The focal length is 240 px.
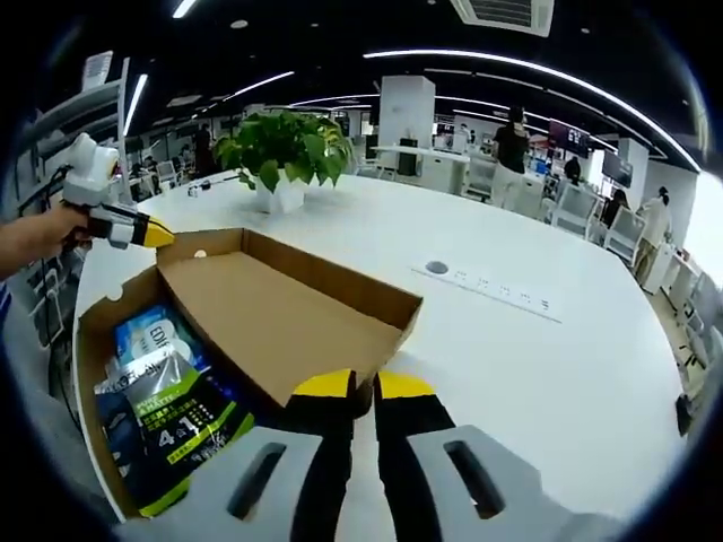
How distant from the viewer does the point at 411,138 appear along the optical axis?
4.83 metres

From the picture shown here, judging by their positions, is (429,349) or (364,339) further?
(429,349)

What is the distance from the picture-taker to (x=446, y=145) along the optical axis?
184.79 inches

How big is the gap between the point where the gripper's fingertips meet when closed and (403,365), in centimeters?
12.7

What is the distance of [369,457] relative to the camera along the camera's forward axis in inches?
5.97

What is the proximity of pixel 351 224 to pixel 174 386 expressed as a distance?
492 millimetres

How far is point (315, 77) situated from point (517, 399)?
21.091 ft

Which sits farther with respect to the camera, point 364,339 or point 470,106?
point 470,106

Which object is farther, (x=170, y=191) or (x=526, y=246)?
(x=170, y=191)

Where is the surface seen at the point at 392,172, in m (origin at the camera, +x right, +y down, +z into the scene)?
(0.592, -1.888, 4.469)

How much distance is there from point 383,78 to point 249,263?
238.50 inches

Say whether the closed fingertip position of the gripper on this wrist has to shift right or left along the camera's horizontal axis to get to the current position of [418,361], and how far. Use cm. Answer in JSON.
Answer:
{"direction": "right", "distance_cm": 5.0}

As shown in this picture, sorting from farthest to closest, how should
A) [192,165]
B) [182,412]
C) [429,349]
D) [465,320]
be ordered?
[192,165] → [465,320] → [429,349] → [182,412]

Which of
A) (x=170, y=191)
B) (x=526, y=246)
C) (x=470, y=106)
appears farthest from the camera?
(x=470, y=106)

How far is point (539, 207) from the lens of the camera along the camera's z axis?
2.12 meters

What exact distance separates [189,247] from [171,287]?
0.10 metres

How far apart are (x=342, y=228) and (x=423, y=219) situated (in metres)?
0.22

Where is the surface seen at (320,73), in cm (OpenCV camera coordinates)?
(-99.2, -450.2, 414.6)

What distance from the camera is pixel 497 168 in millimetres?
2124

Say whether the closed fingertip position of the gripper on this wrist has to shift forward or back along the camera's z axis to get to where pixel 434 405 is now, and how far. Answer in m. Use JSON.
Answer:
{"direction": "back", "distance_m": 0.054}

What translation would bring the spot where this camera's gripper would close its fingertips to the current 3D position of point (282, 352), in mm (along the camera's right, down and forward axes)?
(-71, 9, 36)

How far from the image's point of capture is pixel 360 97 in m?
5.02

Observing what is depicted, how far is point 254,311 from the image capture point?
20.5 centimetres

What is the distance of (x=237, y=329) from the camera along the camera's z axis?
0.17m

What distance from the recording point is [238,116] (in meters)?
4.88

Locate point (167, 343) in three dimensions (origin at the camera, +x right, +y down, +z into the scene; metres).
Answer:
(-0.212, 0.084, 0.184)

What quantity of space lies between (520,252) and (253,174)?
26.75 inches
